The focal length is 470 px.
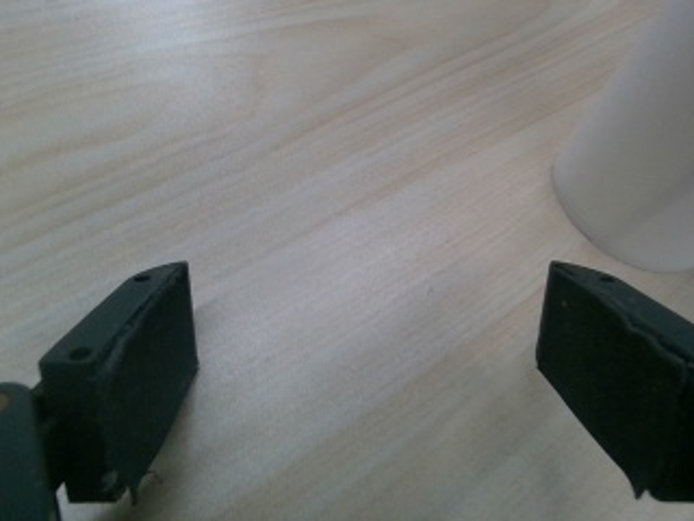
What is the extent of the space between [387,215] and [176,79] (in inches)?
3.01

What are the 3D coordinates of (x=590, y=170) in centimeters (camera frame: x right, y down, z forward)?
(6.9, -2.5, 13.6)

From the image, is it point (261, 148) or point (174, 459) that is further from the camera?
point (261, 148)

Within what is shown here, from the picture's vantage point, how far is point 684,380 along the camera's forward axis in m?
0.064

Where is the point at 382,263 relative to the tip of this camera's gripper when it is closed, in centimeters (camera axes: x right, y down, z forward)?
(0.5, -0.6, 1.0)

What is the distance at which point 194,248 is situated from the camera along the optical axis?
114mm

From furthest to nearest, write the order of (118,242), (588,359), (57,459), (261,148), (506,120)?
(506,120) > (261,148) > (118,242) > (588,359) > (57,459)

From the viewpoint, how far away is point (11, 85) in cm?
12.6

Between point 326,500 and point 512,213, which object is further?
point 512,213

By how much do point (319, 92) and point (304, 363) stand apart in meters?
0.089

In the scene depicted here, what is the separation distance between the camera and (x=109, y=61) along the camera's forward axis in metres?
0.138

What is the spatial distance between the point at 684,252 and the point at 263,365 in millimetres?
117

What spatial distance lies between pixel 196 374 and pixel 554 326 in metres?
0.074

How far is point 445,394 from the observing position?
0.360 ft

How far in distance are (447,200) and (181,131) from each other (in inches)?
3.11

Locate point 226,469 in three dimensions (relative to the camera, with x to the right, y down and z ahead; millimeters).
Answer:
(-24, 42, 92)

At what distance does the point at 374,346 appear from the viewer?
112 mm

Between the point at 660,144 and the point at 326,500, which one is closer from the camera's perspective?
the point at 326,500

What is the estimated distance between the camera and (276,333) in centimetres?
10.8

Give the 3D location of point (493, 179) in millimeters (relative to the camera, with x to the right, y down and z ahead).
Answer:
(45, -25, 147)

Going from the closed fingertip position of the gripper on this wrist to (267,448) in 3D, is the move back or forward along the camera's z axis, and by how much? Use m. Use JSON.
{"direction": "back", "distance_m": 0.017}

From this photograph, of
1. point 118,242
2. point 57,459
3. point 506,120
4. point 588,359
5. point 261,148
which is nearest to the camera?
point 57,459

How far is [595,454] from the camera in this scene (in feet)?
0.358

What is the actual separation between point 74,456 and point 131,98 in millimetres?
106

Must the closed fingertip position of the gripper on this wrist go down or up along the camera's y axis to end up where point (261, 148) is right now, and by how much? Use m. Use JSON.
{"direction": "up", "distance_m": 0.038}

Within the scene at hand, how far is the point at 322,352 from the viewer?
0.108 meters

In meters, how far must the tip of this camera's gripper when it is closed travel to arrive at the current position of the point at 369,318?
0.008
